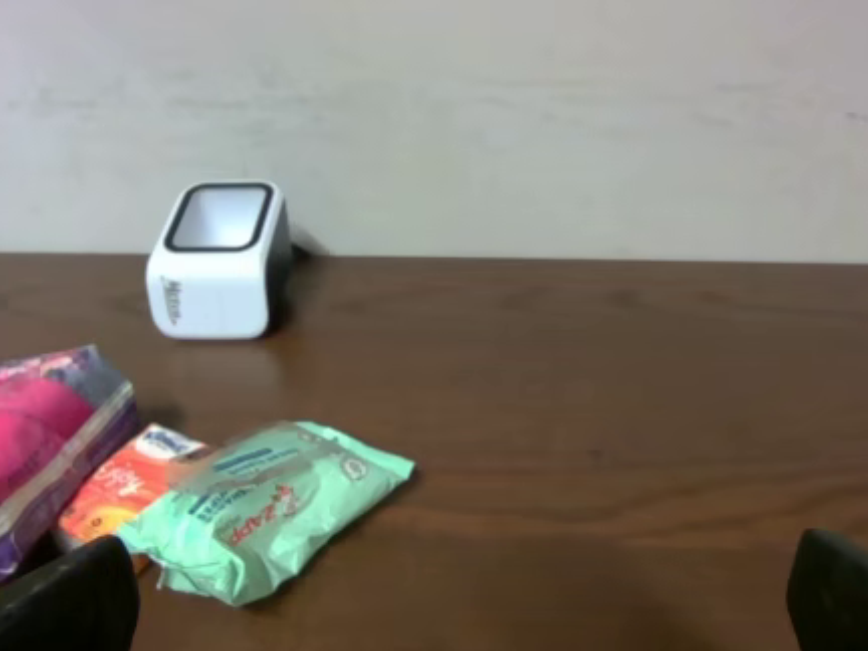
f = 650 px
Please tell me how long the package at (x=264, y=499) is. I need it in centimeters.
11.1 centimetres
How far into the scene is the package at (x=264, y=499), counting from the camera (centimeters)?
29.7 centimetres
